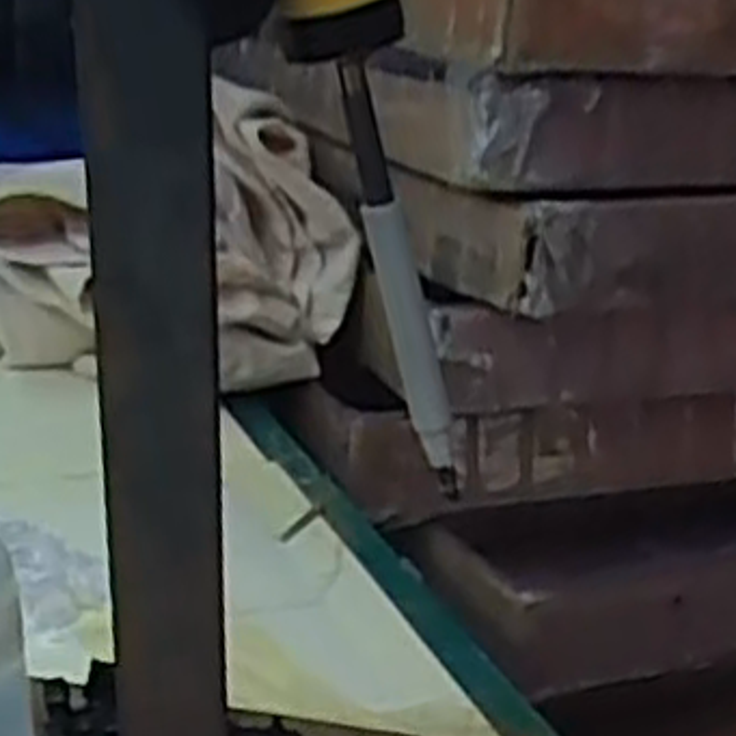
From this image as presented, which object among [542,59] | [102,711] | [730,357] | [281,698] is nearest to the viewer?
[102,711]

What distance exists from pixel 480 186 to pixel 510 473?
13.9 centimetres

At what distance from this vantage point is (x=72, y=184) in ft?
2.477

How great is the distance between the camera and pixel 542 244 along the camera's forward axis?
62.4cm

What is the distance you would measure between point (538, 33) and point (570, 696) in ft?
0.940

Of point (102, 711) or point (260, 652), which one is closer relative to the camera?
point (102, 711)

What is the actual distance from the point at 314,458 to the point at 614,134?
0.193 meters

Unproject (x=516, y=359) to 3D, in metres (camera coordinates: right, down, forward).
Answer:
(0.067, -0.004, 0.650)

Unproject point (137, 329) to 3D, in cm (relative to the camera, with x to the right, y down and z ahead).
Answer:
(-4.8, -0.8, 30.9)

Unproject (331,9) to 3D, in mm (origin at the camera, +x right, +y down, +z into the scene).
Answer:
(-7, -73, 307)

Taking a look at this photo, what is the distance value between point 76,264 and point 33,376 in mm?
89

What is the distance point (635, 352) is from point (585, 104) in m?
0.118

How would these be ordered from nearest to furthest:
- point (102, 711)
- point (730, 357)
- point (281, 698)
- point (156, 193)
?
point (156, 193)
point (102, 711)
point (281, 698)
point (730, 357)

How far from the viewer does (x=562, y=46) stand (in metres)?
0.626

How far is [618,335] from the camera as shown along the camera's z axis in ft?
2.171

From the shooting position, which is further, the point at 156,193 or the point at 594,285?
the point at 594,285

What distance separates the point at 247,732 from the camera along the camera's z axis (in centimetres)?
38.2

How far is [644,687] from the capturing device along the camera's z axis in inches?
25.92

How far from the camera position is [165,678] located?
0.337m

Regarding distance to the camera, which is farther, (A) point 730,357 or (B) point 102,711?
(A) point 730,357

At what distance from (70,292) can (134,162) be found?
1.282 feet

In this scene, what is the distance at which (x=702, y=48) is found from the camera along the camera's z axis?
0.639 meters

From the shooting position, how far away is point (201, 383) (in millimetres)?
311
